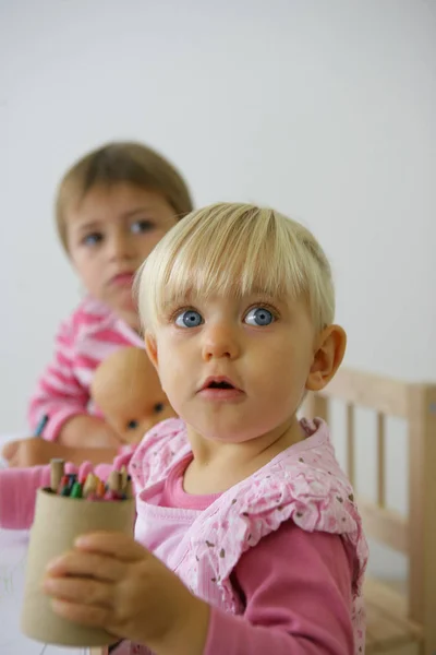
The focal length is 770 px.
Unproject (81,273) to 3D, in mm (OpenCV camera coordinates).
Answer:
(-199, -79, 1128)

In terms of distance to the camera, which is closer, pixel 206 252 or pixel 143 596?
pixel 143 596

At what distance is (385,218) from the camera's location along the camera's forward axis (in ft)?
5.61

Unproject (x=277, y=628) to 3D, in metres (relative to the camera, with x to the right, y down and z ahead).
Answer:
(0.04, 0.18, 0.47)

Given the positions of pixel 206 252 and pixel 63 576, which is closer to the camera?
pixel 63 576

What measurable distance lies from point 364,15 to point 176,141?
1.53 feet

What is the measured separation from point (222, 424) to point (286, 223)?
0.54 ft

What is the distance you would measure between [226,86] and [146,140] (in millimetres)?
205

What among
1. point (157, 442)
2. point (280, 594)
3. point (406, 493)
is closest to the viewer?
point (280, 594)

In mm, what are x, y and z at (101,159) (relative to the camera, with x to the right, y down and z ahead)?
(-161, -231, 1070)

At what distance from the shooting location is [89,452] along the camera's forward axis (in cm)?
95

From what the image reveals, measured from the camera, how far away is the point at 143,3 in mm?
1564

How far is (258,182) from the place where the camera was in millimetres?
1693

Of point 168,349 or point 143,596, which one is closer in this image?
point 143,596

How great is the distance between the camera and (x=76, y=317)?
1.21 meters

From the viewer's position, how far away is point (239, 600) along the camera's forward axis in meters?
0.53

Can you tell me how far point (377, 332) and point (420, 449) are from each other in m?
0.77

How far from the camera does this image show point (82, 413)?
1.08 metres

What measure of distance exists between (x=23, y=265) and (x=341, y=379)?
2.65ft

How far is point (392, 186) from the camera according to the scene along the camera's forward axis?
1690 mm

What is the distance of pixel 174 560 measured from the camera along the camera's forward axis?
23.7 inches

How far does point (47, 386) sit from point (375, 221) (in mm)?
855

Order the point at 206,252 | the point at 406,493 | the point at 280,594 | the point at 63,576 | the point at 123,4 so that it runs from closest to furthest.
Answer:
the point at 63,576
the point at 280,594
the point at 206,252
the point at 123,4
the point at 406,493
